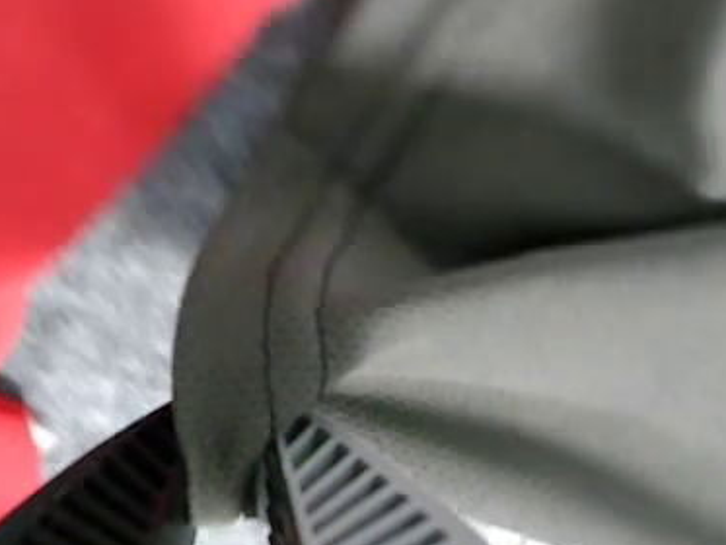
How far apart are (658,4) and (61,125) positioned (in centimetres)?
9.0

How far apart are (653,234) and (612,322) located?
0.016 meters

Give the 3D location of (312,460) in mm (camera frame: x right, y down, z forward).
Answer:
(-6, 23, 108)

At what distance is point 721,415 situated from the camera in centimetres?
16.3

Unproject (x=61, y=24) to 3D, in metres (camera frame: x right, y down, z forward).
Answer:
(-0.042, -0.035, 0.119)

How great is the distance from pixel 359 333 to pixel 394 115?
3.5 cm

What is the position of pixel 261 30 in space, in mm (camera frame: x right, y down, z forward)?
(-15, -36, 132)

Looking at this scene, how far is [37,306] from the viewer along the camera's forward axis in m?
0.143

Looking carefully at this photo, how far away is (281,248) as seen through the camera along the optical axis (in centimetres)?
13.7

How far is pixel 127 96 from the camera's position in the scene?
12.6cm

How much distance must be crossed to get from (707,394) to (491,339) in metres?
0.042

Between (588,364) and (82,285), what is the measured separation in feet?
0.280

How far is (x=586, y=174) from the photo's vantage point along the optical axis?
0.480 feet

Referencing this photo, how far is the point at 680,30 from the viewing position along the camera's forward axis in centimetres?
13.8

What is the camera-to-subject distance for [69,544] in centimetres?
9.2

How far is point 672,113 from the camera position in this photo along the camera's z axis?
142mm

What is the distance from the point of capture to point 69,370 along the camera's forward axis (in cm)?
14.7

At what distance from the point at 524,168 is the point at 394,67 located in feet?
0.089
